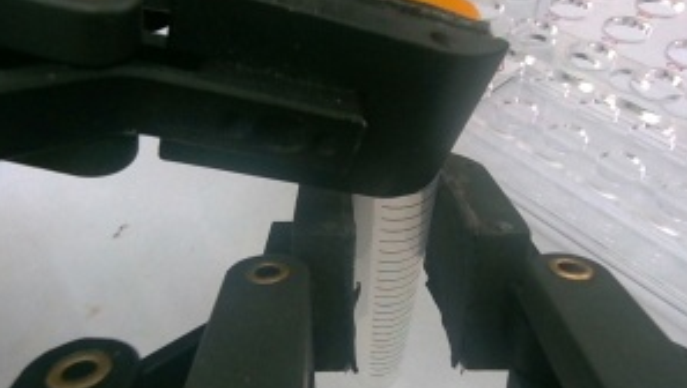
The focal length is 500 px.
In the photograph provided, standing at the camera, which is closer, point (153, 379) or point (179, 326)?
point (153, 379)

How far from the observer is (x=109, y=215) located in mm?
235

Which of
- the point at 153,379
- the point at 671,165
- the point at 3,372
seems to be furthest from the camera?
the point at 3,372

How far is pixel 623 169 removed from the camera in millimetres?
175

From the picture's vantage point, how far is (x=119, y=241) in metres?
0.22

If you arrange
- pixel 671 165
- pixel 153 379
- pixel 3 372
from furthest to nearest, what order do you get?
1. pixel 3 372
2. pixel 671 165
3. pixel 153 379

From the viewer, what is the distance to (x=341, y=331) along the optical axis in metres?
0.08

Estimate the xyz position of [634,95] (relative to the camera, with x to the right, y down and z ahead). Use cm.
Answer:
(9.5, -3.2, 16.1)

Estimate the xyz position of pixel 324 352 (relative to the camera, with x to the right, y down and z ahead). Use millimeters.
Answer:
(-3, 26, 82)

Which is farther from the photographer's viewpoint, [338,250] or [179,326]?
[179,326]

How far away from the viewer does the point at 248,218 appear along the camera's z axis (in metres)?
0.23

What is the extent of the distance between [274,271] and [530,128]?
6.10 inches

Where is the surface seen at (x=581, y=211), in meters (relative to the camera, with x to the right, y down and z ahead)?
(0.097, 0.007, 0.203)

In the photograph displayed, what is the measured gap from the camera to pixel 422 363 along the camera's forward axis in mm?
176

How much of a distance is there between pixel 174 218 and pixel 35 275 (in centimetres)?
6.1

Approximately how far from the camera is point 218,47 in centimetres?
6.7

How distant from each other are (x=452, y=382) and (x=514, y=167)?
99 millimetres

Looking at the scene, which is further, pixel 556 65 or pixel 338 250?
pixel 556 65

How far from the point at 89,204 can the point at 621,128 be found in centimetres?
22.8

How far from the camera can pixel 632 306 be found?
2.62 inches

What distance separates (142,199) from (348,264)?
18.6 cm

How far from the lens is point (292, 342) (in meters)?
0.06

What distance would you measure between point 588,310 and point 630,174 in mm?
130
